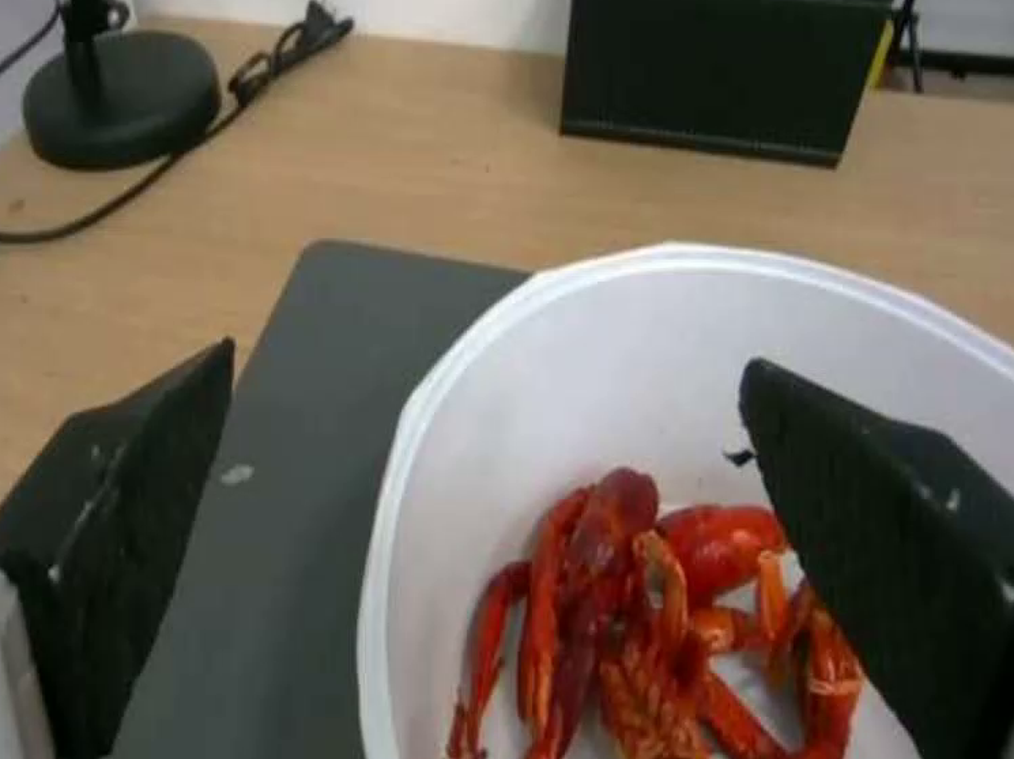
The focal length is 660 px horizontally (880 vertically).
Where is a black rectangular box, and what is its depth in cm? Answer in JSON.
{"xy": [727, 34], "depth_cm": 44.1}
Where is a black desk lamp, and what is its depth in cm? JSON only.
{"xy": [123, 98], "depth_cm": 49.1}
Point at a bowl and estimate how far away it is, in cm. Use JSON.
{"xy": [609, 363], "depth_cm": 25.1}
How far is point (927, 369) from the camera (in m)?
0.23
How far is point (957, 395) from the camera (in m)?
0.22
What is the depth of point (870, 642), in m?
0.10
